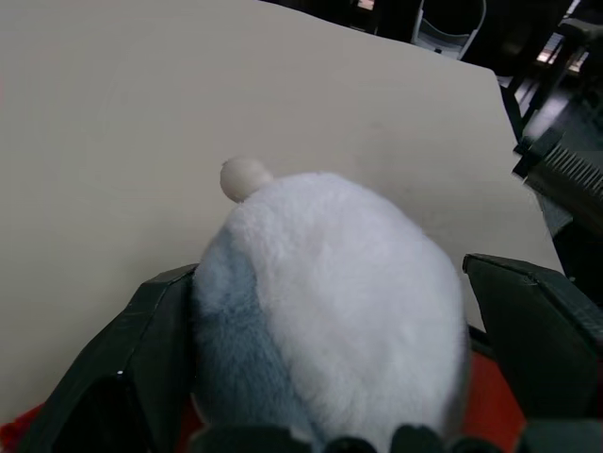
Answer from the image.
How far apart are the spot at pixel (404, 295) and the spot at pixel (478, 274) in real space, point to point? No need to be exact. Just about 4 cm.
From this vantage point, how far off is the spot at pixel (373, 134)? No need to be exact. Around 27 cm.
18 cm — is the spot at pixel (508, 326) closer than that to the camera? yes
